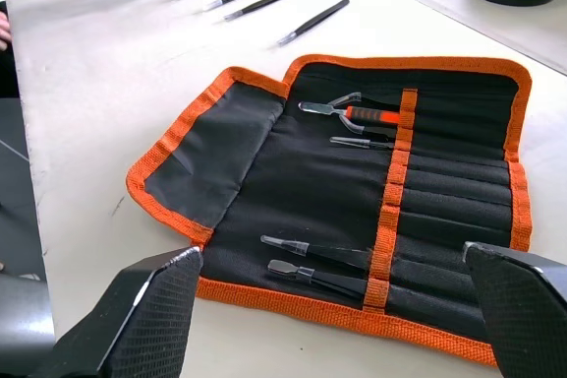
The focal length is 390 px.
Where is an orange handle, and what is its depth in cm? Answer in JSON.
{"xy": [357, 114], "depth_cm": 26.0}
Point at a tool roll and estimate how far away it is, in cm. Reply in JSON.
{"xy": [248, 166], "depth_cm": 22.6}
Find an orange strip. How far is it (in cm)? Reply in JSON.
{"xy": [376, 294], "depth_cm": 16.7}
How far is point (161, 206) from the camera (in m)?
0.199
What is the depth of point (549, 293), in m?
0.068
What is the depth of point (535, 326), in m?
0.072
